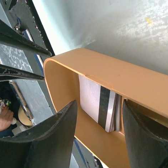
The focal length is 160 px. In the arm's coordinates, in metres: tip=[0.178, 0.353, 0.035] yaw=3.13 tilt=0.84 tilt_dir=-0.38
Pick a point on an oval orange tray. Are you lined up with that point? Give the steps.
Oval orange tray: pixel (163, 93)
Spot straight below the gripper: (106, 98)
Gap right in the picture ≈ 0.056 m
Gap up in the picture ≈ 0.048 m
Picture right, in the arm's axes = (cos(yaw), sin(yaw)) = (cos(3.13), sin(3.13)) = (-1.000, 0.012)
Picture up, in the arm's axes = (-sin(yaw), cos(yaw)) = (-0.012, -1.000)
Move = gap right × picture right + gap up × picture up = 0.056 × (-1.000, 0.012) + 0.048 × (-0.012, -1.000) = (-0.057, -0.047) m
Target = tip + move = (0.178, 0.353) + (-0.057, -0.047) = (0.121, 0.306) m
Distance to move = √((-0.057)² + (-0.047)²) = 0.074 m
Lined up (within 0.02 m)? 0.074 ≥ 0.02, so no
